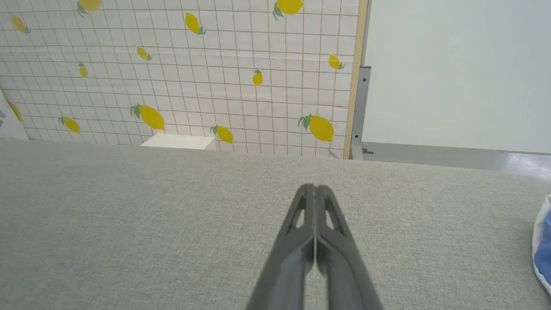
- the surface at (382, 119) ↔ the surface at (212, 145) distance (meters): 0.636
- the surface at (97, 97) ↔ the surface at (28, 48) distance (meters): 0.262
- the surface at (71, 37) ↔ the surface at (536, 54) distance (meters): 1.509
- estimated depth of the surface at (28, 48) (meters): 0.992
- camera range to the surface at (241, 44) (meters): 0.842
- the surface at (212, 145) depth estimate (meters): 1.008
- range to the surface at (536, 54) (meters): 0.819
